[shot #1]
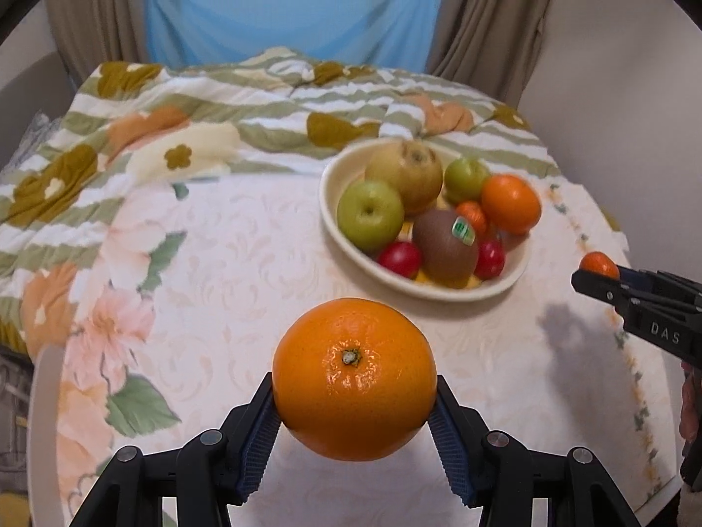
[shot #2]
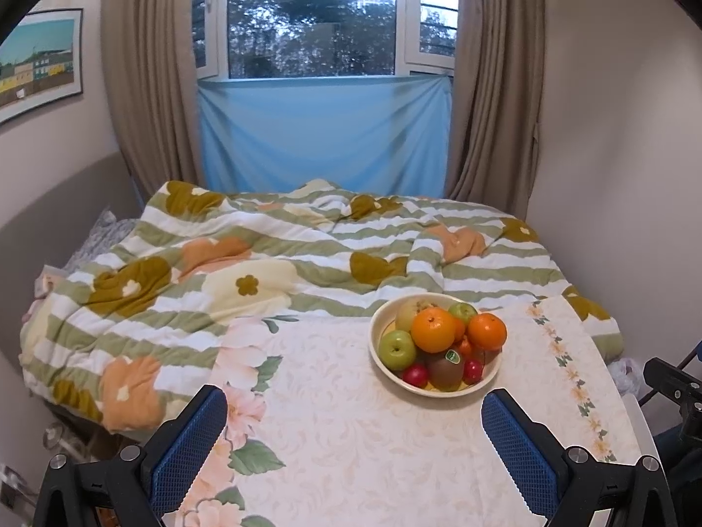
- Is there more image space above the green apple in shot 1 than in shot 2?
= no
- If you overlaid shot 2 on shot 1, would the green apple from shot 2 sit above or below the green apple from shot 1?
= below
